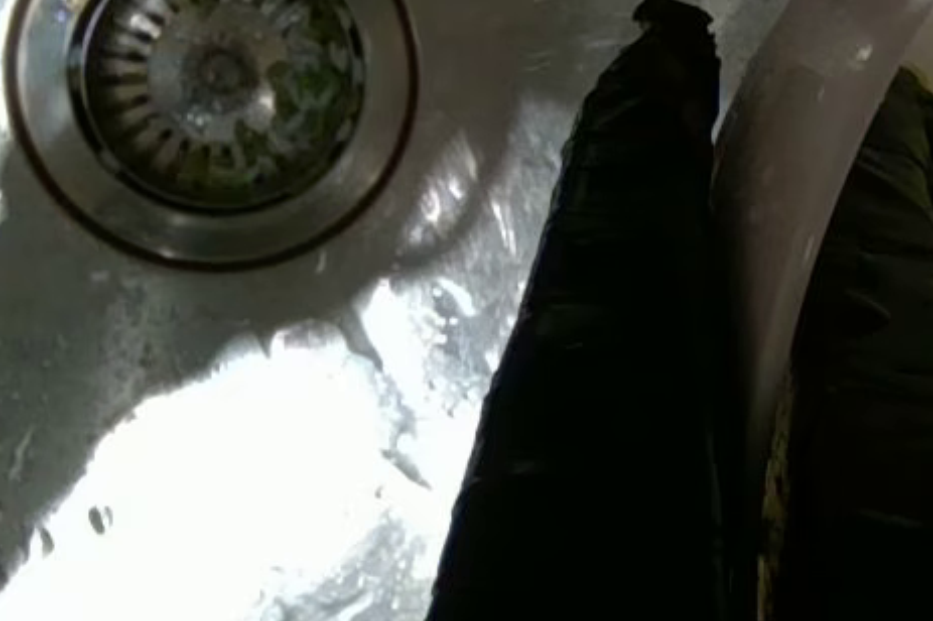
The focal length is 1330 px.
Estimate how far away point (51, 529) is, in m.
0.406
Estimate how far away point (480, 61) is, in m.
0.433
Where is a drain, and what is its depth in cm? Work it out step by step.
Location: (208, 39)
Edge pixels: (9, 72), (414, 72)
Apparent span = 414 − 9 = 405 px
Physical span ≈ 12.2 cm
Depth = focal length × physical span ÷ apparent span = 1330 × 12.2 ÷ 405 = 40.1 cm
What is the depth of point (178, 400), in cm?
41.2
